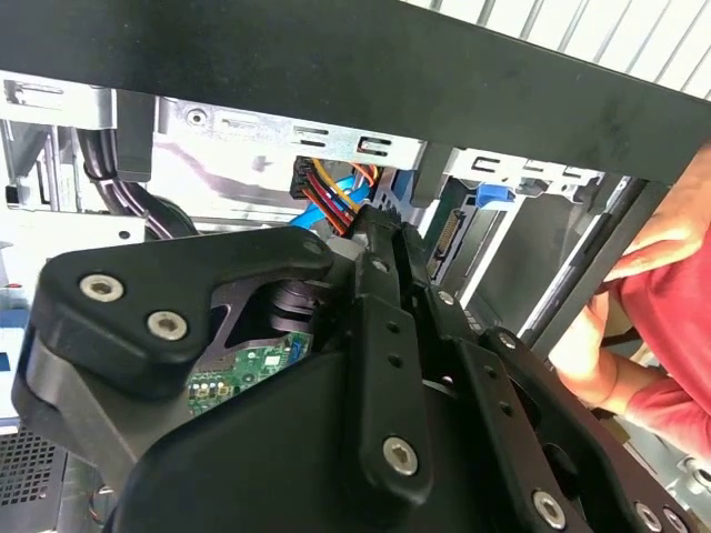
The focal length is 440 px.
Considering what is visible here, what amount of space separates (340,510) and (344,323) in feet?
0.137

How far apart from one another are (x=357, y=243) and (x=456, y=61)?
0.062 m

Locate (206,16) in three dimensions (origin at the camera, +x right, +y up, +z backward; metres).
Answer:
(-0.035, 0.059, -0.104)

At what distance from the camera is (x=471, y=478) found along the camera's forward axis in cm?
7.4

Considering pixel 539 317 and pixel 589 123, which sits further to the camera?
pixel 539 317

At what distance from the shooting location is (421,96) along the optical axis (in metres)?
0.134

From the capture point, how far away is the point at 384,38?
0.120m

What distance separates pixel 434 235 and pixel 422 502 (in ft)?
0.519

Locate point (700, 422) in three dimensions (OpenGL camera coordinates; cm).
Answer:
(48.9, -22.3, -61.4)

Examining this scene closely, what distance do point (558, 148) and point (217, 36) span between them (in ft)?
0.408

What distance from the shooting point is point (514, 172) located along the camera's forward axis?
0.171 metres

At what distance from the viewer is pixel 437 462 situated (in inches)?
2.88

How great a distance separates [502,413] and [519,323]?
7.06 inches

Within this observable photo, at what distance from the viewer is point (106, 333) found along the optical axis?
0.064 meters

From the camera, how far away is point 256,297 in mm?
107

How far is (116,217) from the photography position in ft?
0.448

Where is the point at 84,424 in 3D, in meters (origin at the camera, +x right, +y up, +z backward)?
(-0.040, -0.024, -0.066)

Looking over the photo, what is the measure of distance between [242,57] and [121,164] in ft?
0.147

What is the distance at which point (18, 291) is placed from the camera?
14.1 cm

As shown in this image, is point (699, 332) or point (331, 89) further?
point (699, 332)

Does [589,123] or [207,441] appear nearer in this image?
[207,441]

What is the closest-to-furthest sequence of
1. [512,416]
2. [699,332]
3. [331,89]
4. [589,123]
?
[512,416]
[331,89]
[589,123]
[699,332]

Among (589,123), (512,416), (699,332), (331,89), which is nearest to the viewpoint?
(512,416)
